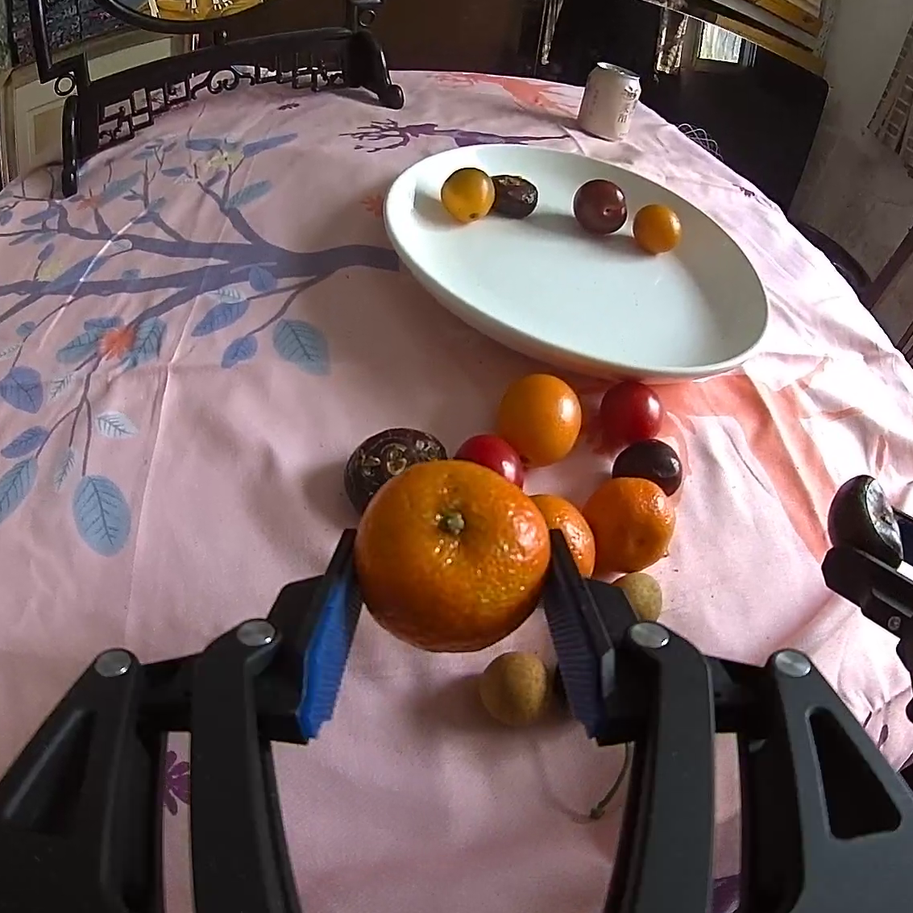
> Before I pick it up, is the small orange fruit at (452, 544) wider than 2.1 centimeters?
yep
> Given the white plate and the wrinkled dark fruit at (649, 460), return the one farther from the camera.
Between the wrinkled dark fruit at (649, 460) and the white plate, the one that lies farther from the camera is the white plate.
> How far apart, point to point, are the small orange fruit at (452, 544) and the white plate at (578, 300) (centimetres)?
The actual distance between the small orange fruit at (452, 544) and the white plate at (578, 300) is close to 21.9 centimeters.
